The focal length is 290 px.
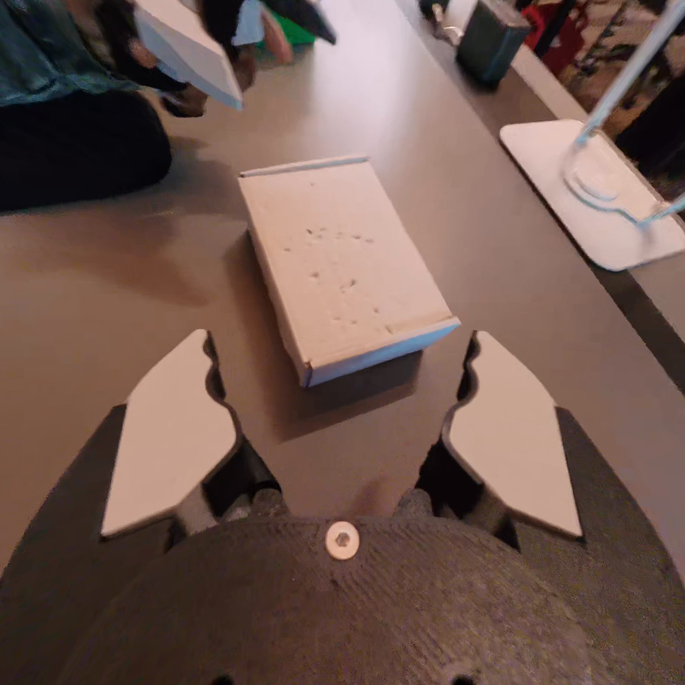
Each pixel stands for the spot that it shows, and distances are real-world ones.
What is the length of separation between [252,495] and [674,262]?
50.4cm

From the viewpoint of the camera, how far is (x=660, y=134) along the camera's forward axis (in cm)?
133.2

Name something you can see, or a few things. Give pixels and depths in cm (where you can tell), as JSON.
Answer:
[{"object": "dark block", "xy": [489, 48], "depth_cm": 37.8}, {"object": "green bin", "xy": [293, 33]}]

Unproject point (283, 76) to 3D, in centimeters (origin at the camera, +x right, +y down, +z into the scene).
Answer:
(-7.0, -31.4, 34.0)

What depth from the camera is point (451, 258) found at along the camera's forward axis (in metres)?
0.281

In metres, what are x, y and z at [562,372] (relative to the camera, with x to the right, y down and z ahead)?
(0.195, 0.027, 0.254)

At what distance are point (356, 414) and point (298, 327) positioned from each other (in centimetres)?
8.2

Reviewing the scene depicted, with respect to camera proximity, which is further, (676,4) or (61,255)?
(676,4)

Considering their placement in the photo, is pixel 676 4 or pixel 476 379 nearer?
pixel 476 379

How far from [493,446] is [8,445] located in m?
0.258

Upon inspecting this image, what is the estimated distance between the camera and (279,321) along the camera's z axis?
21.1 cm

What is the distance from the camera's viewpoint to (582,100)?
1.952 meters

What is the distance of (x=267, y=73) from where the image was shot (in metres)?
0.338

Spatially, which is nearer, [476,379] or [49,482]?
[476,379]

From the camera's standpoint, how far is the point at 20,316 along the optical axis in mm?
197

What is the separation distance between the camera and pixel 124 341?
20.3cm

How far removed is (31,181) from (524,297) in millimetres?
424

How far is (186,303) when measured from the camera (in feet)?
0.722
